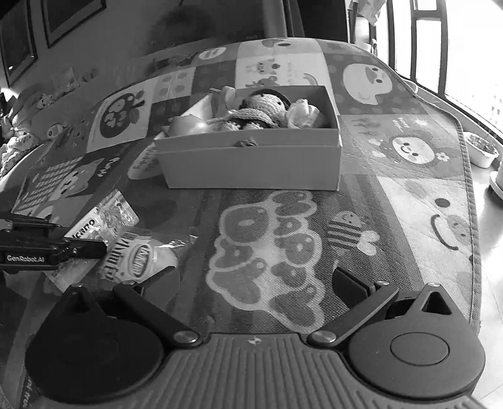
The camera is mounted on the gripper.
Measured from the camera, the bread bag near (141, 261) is 15.0 centimetres away.
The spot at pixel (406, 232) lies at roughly 18.4 centimetres from the camera.
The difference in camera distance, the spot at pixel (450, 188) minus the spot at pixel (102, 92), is -87.9 centimetres.
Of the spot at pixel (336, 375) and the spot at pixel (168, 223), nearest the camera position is the spot at pixel (336, 375).
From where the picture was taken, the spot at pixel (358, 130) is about 34.4 centimetres away.
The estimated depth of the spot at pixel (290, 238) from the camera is 19.8 centimetres.
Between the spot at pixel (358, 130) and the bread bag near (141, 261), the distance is 35.9 centimetres.
